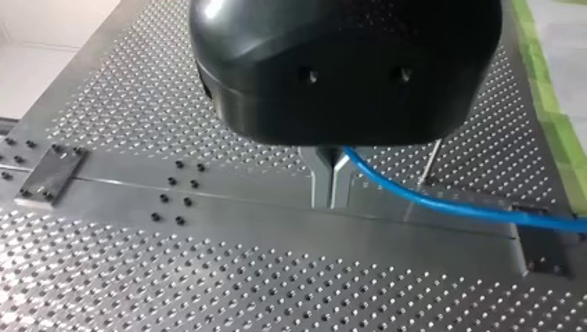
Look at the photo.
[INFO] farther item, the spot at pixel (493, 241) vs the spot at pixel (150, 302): the spot at pixel (493, 241)
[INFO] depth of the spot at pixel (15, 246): 49 cm
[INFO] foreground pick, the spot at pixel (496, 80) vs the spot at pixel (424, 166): the spot at pixel (424, 166)
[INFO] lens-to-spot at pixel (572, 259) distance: 51 cm
